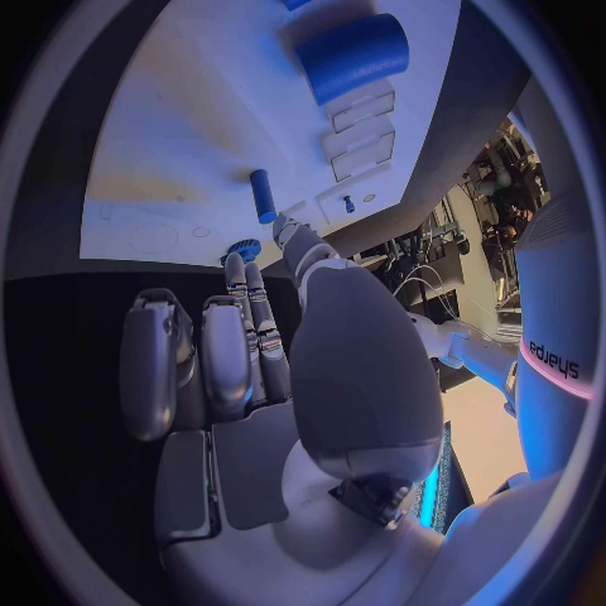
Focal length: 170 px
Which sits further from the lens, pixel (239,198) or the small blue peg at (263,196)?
Pixel (239,198)
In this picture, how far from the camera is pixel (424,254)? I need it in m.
Roughly 1.287m
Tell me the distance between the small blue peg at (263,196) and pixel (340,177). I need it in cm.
Roughly 8.9cm
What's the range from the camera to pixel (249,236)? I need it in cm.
Roughly 26.1cm
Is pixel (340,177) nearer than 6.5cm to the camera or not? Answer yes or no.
No
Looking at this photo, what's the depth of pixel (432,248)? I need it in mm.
Roughly 1270mm
